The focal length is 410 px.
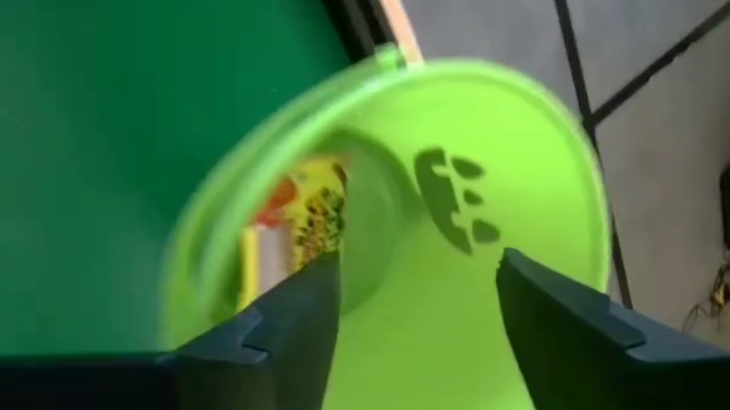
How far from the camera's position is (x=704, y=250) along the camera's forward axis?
8.313 ft

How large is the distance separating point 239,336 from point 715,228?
341.7 centimetres

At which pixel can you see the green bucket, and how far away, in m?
(543, 135), 0.131 m

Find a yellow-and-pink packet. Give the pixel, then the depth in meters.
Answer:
[301, 223], 0.174 meters

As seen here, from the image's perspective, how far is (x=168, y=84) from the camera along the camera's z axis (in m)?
0.172

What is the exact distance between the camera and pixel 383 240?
9.12 inches

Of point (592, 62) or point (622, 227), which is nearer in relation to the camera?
point (592, 62)

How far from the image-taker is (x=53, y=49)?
0.153 meters

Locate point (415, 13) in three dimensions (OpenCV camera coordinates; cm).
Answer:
(15.3, -57.4, 120.1)

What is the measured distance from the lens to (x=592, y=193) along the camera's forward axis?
0.455 ft

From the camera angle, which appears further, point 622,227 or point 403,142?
point 622,227

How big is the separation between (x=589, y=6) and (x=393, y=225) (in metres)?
1.790

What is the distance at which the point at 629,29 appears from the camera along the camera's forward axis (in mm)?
1720

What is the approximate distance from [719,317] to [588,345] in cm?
387.2

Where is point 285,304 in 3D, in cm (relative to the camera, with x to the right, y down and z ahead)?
(-1.4, 1.8, 7.3)

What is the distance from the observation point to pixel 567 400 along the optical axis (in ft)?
0.235

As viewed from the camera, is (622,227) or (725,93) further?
(725,93)

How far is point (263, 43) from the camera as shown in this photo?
18.7 centimetres

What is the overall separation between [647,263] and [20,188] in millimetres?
2673
